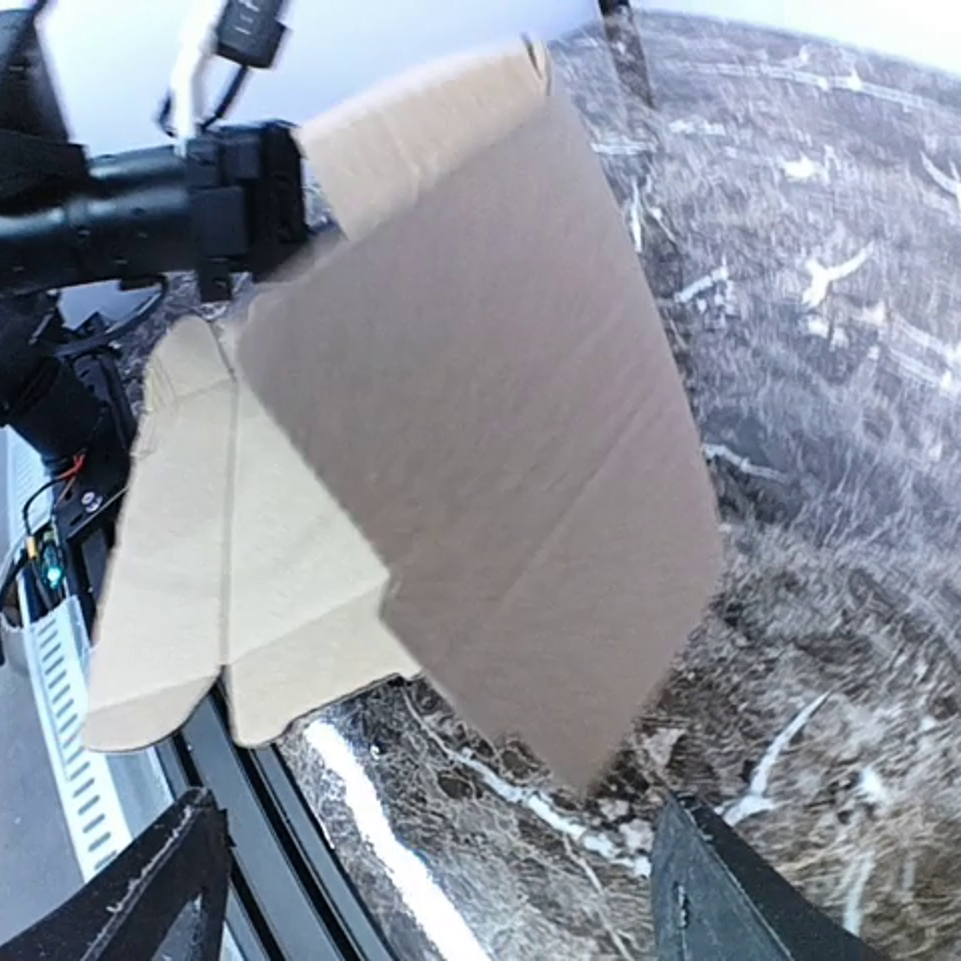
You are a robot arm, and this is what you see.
| planar TCP move to the cardboard at x=399, y=425 (centimeters) | left 0.7 and up 4.9 |
| TCP advance needed to reach the cardboard at x=399, y=425 (centimeters) | 3.9 |
